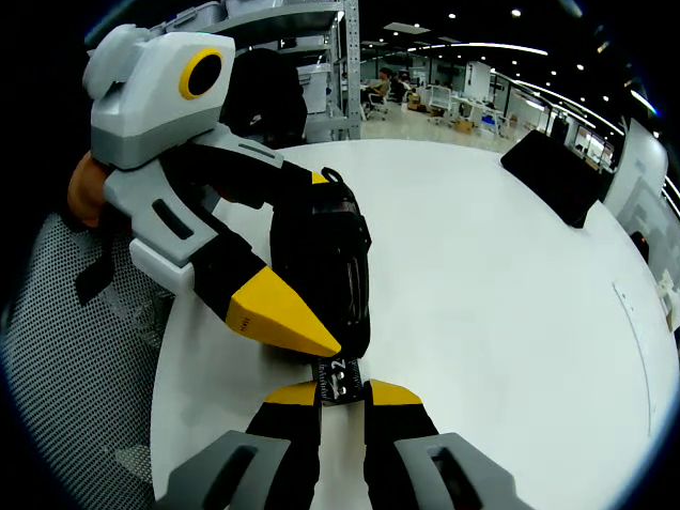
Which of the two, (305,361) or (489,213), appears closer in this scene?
(305,361)

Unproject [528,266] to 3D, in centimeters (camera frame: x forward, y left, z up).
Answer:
(17.2, -19.3, -0.9)

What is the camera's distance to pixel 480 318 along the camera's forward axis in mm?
143

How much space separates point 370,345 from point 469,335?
74mm

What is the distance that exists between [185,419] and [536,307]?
11.68 inches

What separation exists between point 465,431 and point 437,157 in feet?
1.363

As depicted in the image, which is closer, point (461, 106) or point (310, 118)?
point (310, 118)

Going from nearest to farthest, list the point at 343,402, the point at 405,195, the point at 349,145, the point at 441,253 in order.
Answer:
the point at 343,402
the point at 441,253
the point at 405,195
the point at 349,145

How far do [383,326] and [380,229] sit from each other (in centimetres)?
10.7

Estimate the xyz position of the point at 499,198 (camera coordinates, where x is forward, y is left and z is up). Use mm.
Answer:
(265, -233, 87)

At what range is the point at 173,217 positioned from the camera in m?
0.079

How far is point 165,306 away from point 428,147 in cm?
51.7

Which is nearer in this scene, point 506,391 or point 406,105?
point 506,391

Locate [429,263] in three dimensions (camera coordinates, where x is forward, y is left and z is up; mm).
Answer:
(185, -77, -7)

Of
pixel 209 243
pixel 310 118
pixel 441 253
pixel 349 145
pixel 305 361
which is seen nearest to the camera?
pixel 209 243

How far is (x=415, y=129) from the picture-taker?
2.850m

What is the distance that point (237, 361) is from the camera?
0.134 metres

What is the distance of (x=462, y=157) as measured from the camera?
1.220 ft

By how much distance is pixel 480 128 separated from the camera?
3.047m

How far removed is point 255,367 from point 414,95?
476.3cm

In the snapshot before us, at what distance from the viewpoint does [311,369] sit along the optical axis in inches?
5.14

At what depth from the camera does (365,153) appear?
38.6 cm

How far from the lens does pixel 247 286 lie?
0.276 feet
